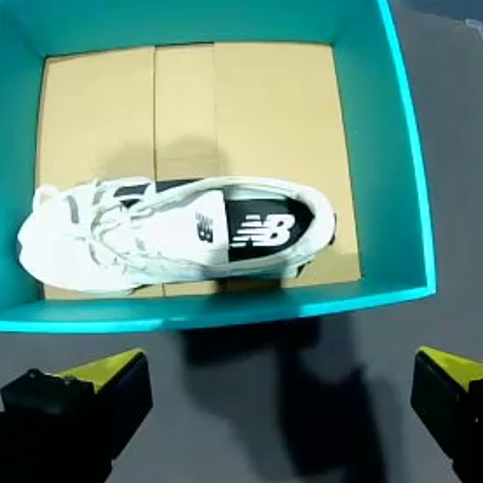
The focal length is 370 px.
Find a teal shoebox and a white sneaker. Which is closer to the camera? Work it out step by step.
Teal shoebox: pixel (210, 0), depth ≈ 31.0 cm
White sneaker: pixel (117, 236), depth ≈ 27.1 cm
Depths: 27.1 < 31.0
Answer: white sneaker
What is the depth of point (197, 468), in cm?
35.0
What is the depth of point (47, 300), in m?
0.329
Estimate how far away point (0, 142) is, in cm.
26.7
